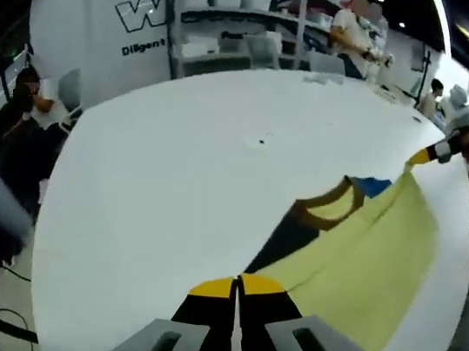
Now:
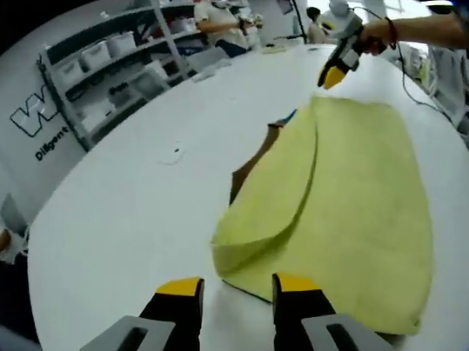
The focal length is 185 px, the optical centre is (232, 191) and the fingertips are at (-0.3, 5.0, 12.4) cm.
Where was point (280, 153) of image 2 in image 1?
[340, 210]
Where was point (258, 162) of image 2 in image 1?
[320, 207]
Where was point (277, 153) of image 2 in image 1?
[337, 210]
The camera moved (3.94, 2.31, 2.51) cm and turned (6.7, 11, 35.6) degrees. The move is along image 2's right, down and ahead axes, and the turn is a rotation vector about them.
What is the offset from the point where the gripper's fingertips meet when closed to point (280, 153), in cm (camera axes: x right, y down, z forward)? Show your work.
In image 1: (340, 210)
Lens distortion: too large to triangulate
Depth by eye: about 21.6 cm
Right of the camera: about 5.8 cm
Down from the camera: about -4.7 cm
Offset = (right, down, depth) - fingertips = (5.8, -4.7, 21.6) - (-0.3, 5.0, 12.4) = (6.1, -9.7, 9.2) cm
If I closed now, would that point be between the fingertips? no
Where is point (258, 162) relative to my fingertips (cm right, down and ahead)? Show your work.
In image 1: (320, 207)
Lens distortion: too large to triangulate
Depth by eye: about 21.7 cm
Right of the camera = (x - centre x) * depth / focal length = (258 - 232) * 21.7 / 185 = 3.0 cm
Down from the camera = (y - centre y) * depth / focal length = (162 - 191) * 21.7 / 185 = -3.4 cm
Offset = (right, down, depth) - fingertips = (3.0, -3.4, 21.7) - (-0.3, 5.0, 12.4) = (3.3, -8.4, 9.3) cm
If I closed now, would that point be between the fingertips? no
